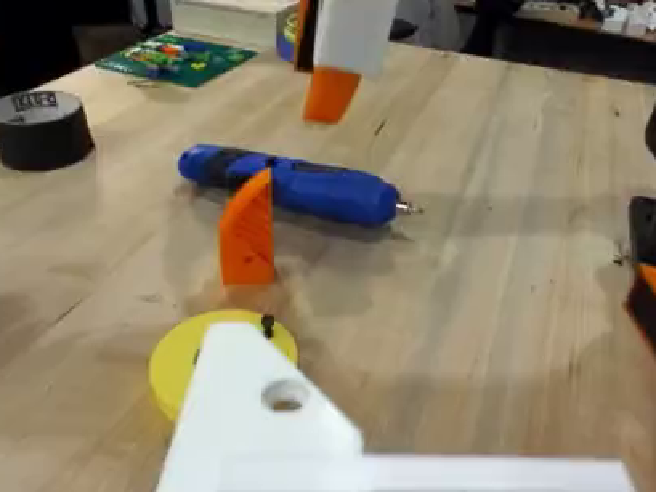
Input: distance from camera to the spot at x=177, y=273?
Options: 45.5 centimeters | 84.5 centimeters
Output: 45.5 centimeters
Input: distance from camera to the spot at x=512, y=221?
Options: 174.1 centimeters | 52.9 centimeters | 95.9 centimeters | 315.9 centimeters
Output: 52.9 centimeters
Input: distance from camera to the spot at x=154, y=164?
Options: 38.4 centimeters | 59.8 centimeters
Output: 59.8 centimeters
Input: distance from camera to the spot at x=145, y=460?
Options: 62.4 centimeters | 121.4 centimeters | 32.1 centimeters
Output: 32.1 centimeters
Input: distance from camera to the spot at x=504, y=202?
Options: 55.5 centimeters | 80.3 centimeters
Output: 55.5 centimeters
Input: distance from camera to the spot at x=544, y=210?
Options: 113.0 centimeters | 78.6 centimeters | 54.6 centimeters
Output: 54.6 centimeters
Input: How far is the spot at x=151, y=191 from where the picture was taken?
Options: 11.9 centimeters | 55.6 centimeters | 25.7 centimeters
Output: 55.6 centimeters
